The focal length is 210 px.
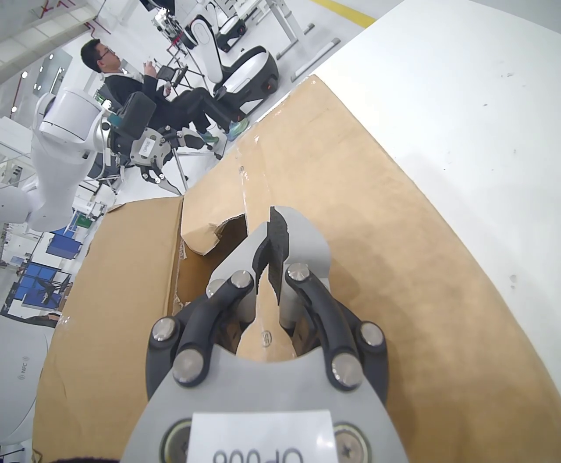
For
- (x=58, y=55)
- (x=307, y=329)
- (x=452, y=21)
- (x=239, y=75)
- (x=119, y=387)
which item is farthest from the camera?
(x=58, y=55)

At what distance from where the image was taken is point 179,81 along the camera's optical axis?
345.9cm

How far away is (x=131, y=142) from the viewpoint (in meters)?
0.382

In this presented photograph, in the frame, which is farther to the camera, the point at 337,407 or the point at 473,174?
the point at 473,174

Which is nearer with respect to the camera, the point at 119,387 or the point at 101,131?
the point at 119,387

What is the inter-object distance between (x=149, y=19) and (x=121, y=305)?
781.0 centimetres

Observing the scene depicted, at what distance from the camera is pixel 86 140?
1.200 feet

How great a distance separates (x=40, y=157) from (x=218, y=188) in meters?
0.383

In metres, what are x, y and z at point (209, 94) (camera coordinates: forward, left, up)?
(1.768, 0.535, 1.124)

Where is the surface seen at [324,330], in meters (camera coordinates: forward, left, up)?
(0.066, -0.017, -0.033)

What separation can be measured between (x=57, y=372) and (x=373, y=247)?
29.5cm

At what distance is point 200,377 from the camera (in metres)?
0.056

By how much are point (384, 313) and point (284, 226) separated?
6.0 cm

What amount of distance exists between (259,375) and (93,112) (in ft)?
1.642

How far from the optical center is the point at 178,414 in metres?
0.052

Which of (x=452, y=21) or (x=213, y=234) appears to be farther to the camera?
(x=452, y=21)

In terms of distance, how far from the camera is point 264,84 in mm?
1817

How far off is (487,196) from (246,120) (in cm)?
204.8

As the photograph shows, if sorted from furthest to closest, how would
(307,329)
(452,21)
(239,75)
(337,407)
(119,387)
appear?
(239,75), (452,21), (119,387), (307,329), (337,407)

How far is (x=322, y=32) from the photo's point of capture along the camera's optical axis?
1779mm

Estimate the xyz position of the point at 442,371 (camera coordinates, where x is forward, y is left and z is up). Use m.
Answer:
(0.072, -0.064, -0.054)

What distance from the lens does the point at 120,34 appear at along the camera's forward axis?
5.160m

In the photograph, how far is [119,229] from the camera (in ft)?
0.956
